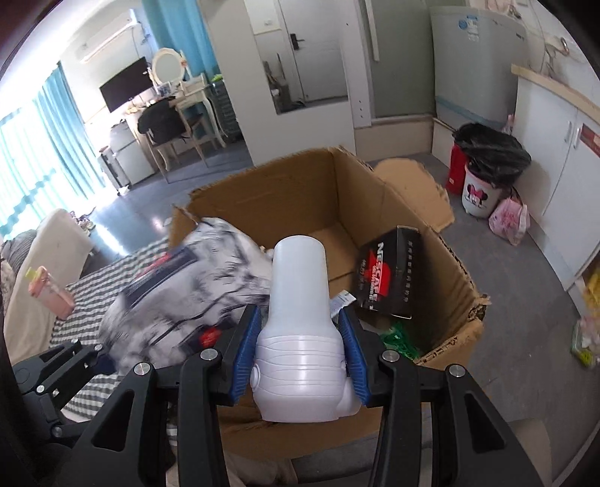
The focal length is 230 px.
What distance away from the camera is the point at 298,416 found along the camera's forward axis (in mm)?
80

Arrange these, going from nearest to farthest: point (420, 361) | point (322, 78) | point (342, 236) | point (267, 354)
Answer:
point (267, 354), point (420, 361), point (342, 236), point (322, 78)

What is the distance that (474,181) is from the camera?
791 mm

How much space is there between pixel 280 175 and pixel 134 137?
259.9cm

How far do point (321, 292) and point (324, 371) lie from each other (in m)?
0.041

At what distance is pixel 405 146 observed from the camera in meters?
1.315

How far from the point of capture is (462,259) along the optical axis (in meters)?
0.808

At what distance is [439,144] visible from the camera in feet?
3.974

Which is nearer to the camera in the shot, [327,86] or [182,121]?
[327,86]

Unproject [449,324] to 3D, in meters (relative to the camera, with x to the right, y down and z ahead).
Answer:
(0.132, 0.065, 0.167)

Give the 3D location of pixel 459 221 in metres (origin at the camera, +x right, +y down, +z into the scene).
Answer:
(0.781, -0.148, 0.931)

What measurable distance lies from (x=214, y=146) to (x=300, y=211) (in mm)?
2298

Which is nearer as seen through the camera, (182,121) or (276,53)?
(276,53)

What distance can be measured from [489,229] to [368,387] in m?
1.218

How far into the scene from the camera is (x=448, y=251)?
15.7 centimetres

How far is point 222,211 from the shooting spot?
323 millimetres

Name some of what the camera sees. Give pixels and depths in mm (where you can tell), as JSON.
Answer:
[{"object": "white plastic bottle", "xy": [300, 300], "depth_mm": 109}, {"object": "black bag", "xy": [496, 155]}, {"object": "pack", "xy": [188, 292], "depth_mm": 112}, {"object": "pink bottle", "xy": [49, 292]}, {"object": "black Nescafe carton", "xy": [385, 277], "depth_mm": 202}, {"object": "green packet", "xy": [396, 337], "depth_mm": 220}]

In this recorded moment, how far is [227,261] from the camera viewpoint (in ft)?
0.432
